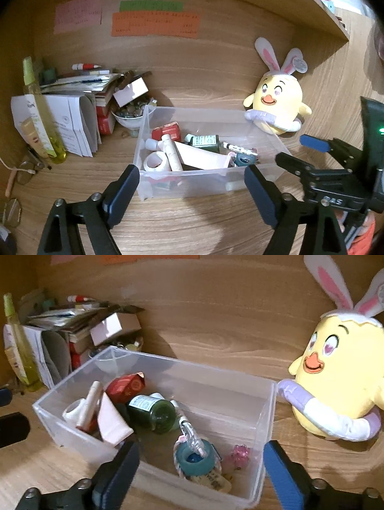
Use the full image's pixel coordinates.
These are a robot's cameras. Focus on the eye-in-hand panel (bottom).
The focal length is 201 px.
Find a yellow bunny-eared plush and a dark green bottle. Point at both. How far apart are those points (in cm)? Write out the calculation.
Yellow bunny-eared plush: pixel (343, 385), depth ~ 18.1 cm
Dark green bottle: pixel (153, 412), depth ~ 22.1 cm
Difference in the image plane ~ 21.4 cm
Depth difference = 22.1 - 18.1 = 4.0 cm
Straight-line distance = sqrt(difference in the image plane**2 + depth difference**2) = sqrt(21.4**2 + 4.0**2) = 21.8 cm
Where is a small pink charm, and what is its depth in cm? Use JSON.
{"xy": [240, 453], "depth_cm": 23.0}
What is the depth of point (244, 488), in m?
0.199
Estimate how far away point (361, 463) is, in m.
0.209
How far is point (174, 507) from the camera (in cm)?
18.3
